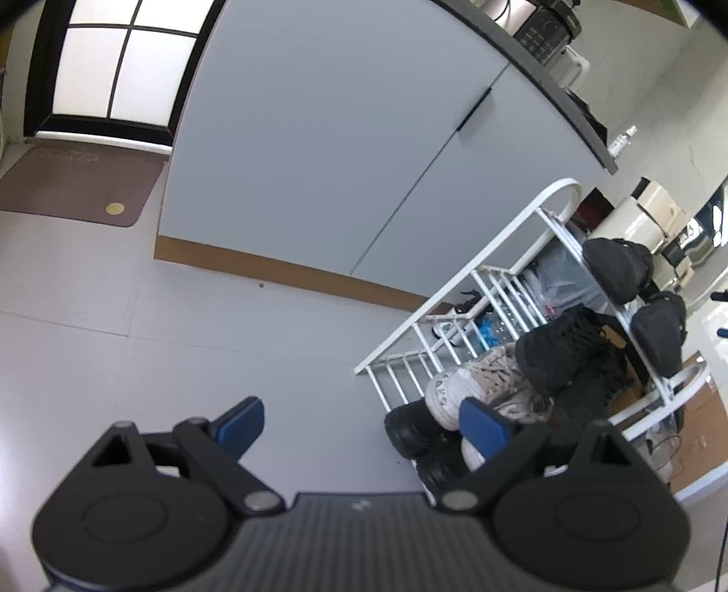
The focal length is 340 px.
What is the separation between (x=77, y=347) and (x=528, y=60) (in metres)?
1.05

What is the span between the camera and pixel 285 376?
72.0cm

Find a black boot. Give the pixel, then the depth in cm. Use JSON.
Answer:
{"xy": [560, 351], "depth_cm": 45.0}

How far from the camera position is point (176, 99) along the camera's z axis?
30.97 inches

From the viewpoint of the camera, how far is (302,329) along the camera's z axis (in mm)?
825

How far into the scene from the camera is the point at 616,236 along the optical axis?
33.90 inches

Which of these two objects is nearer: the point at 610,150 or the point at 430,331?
the point at 610,150

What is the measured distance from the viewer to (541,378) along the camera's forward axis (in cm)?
41.6

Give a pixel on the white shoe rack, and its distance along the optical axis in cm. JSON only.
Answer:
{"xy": [483, 260], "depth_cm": 58.6}

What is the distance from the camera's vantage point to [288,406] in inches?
26.70

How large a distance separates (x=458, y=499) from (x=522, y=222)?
576 millimetres

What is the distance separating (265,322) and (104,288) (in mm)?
400

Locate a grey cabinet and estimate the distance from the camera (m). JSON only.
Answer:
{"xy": [319, 160], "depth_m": 0.597}

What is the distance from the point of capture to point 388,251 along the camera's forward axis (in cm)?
84.3

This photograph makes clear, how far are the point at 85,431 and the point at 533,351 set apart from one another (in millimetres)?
748

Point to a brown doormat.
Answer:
(78, 187)

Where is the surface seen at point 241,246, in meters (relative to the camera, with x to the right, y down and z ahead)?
(-0.277, -0.174, 0.732)

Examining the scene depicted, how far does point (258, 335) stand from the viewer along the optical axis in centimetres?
74.8

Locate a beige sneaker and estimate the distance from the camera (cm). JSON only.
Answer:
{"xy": [482, 387], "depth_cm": 56.7}

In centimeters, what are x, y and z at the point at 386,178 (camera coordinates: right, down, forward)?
(5.5, -30.0, 66.2)

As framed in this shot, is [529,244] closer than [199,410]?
No

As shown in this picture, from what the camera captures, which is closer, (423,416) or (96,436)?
(96,436)
